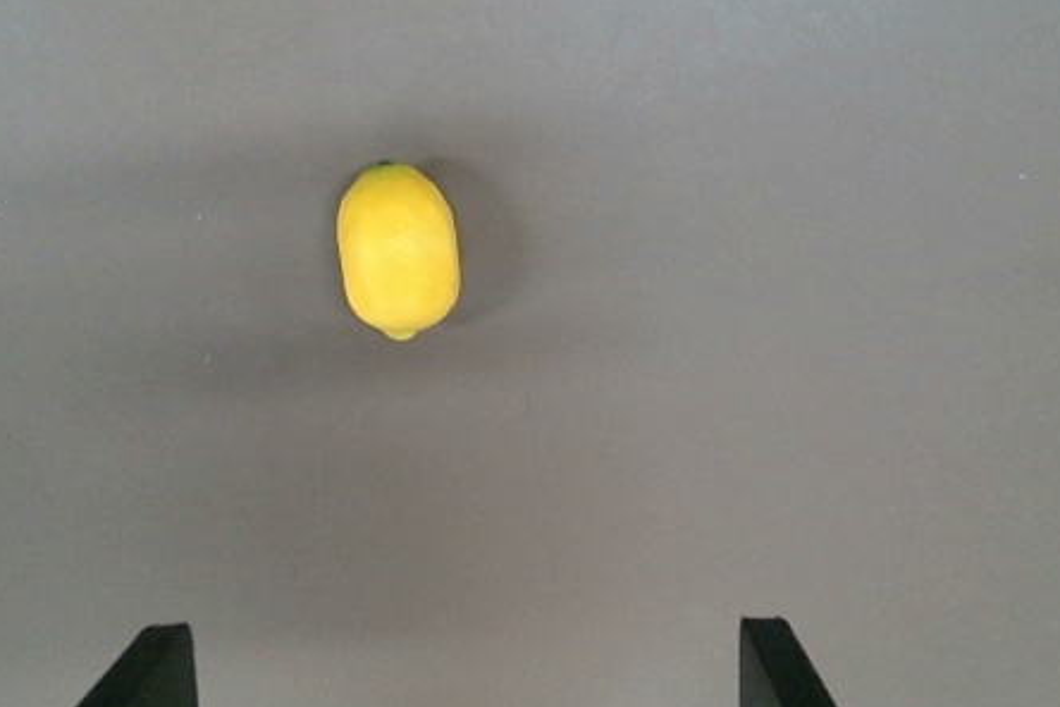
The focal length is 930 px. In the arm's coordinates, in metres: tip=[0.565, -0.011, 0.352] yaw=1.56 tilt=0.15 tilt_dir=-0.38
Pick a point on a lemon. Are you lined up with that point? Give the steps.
Lemon: at (397, 242)
Going straight down, the gripper lands at: (537, 246)
Error right in the image ≈ -0.065 m
Error up in the image ≈ 0.013 m
Image right, in the arm's axes = (cos(yaw), sin(yaw)) = (cos(1.56), sin(1.56)) = (0.011, 1.000)
Image up, in the arm's axes = (-sin(yaw), cos(yaw)) = (-1.000, 0.011)
Move = error right × image right + error up × image up = -0.065 × (0.011, 1.000) + 0.013 × (-1.000, 0.011) = (-0.014, -0.065) m
Target = tip + move = (0.565, -0.011) + (-0.014, -0.065) = (0.551, -0.076) m
Length of the move = √((-0.014)² + (-0.065)²) = 0.066 m
Lined up (within 0.02 m)? 0.066 ≥ 0.02, so no
